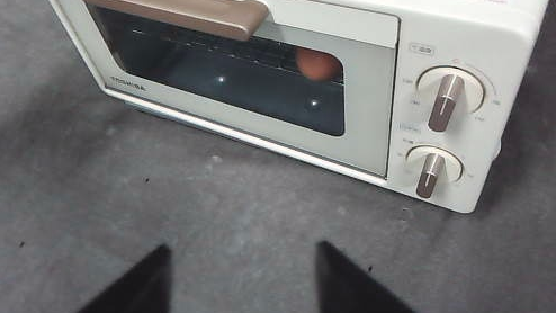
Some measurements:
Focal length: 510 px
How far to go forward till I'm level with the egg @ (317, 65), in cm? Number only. 24.9
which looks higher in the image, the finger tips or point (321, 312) The finger tips.
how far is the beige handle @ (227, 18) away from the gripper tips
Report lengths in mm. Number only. 209
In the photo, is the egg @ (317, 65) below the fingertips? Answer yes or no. No.
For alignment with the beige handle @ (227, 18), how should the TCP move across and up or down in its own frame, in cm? left: 0.8 and up: 2.9
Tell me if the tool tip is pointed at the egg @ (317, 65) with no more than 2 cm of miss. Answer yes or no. No.
